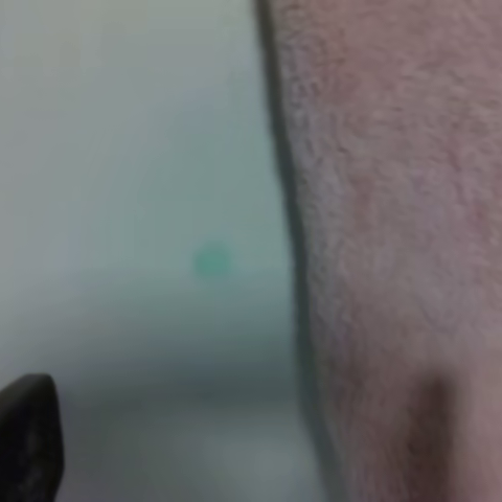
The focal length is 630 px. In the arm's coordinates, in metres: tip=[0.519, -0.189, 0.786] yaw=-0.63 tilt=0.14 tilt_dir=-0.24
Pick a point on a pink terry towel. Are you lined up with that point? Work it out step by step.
Pink terry towel: pixel (452, 122)
Going straight down, the gripper lands at: (267, 317)
Gap right in the image ≈ 0.038 m
Gap up in the image ≈ 0.048 m
Image right, in the arm's axes = (cos(yaw), sin(yaw)) = (cos(-0.63), sin(-0.63)) = (0.808, -0.589)
Image up, in the arm's axes = (-sin(yaw), cos(yaw)) = (0.589, 0.808)
Move = gap right · image right + gap up · image up = 0.038 · (0.808, -0.589) + 0.048 · (0.589, 0.808) = (0.059, 0.016) m
Target = tip + move = (0.519, -0.189) + (0.059, 0.016) = (0.578, -0.173) m
Length of the move = √(0.059² + 0.016²) = 0.061 m
Lined up (within 0.02 m)? 0.061 ≥ 0.02, so no
